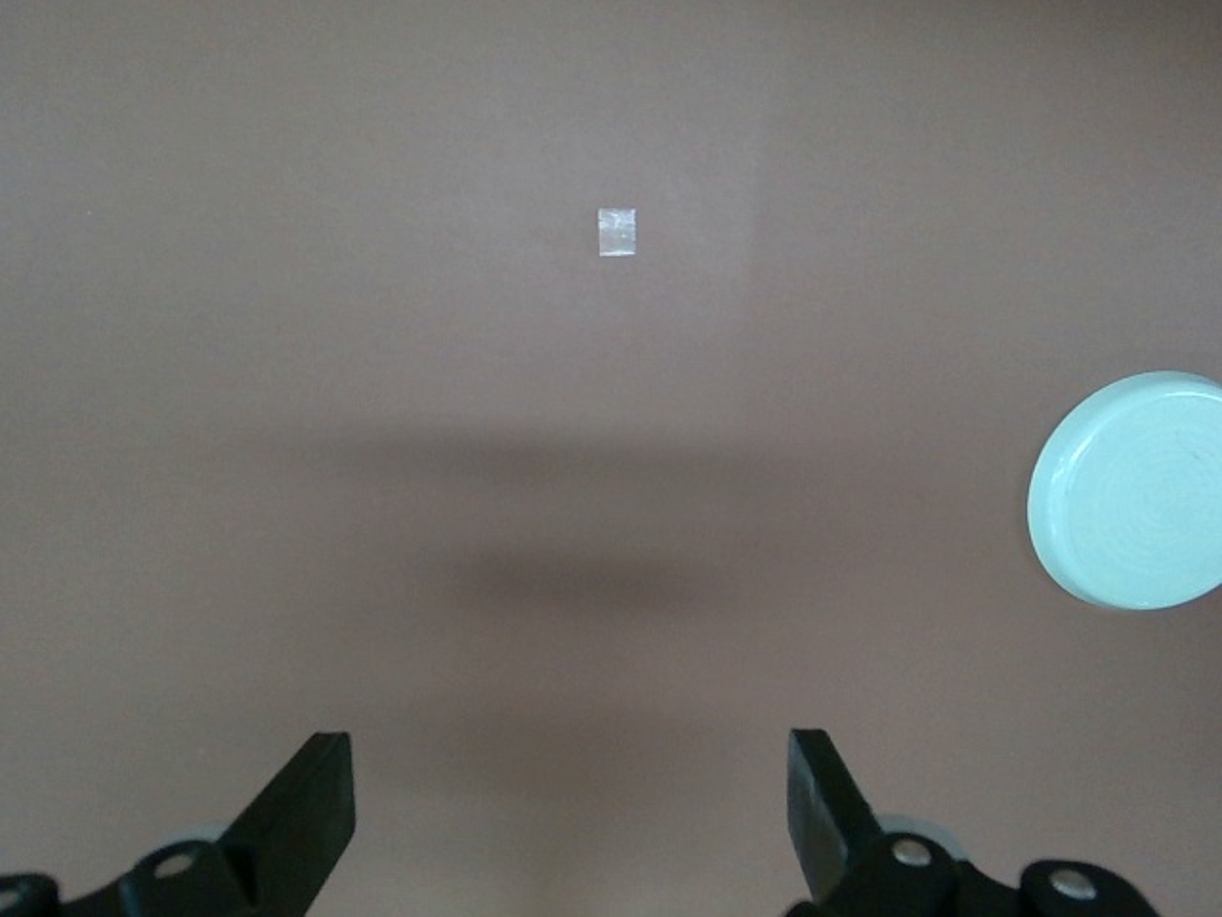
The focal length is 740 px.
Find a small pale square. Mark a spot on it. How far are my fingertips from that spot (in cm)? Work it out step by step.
Where the fingertips would meet: at (570, 746), depth ~ 16.4 cm
Small pale square: at (617, 232), depth ~ 48.5 cm
Forward = object depth - fingertip depth = 48.5 - 16.4 = 32.1 cm
Right of the fingertips ~ 1.1 cm
Down from the fingertips ~ -21.6 cm
Distance = sqrt(forward**2 + right**2 + down**2) = sqrt(32.1**2 + 1.1**2 + (-21.6)**2) = 38.7 cm
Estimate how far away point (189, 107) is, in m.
0.46
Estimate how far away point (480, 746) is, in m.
0.56
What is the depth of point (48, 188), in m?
0.47
